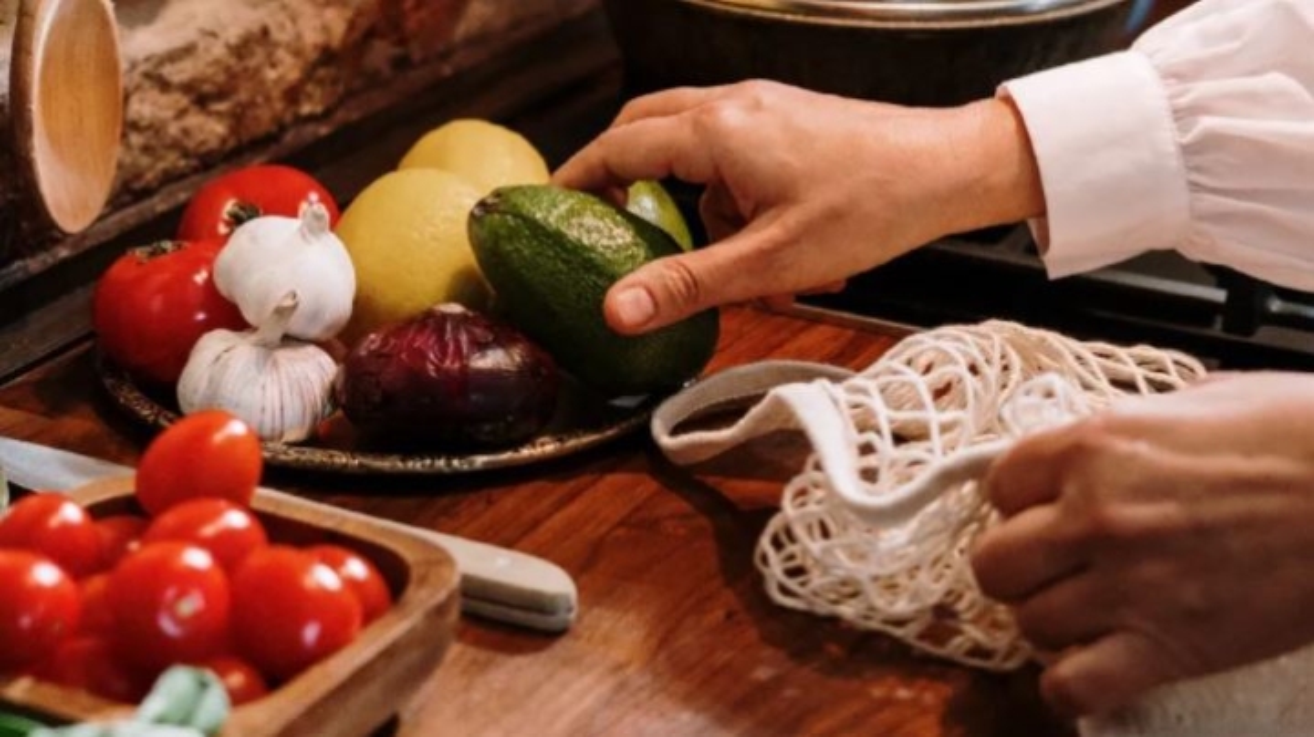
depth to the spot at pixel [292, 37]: 1.350 m
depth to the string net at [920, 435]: 1.052 m
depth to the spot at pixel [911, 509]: 0.964 m
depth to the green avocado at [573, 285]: 1.114 m
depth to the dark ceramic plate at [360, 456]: 1.079 m
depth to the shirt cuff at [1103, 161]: 1.181 m
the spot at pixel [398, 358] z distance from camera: 1.076 m
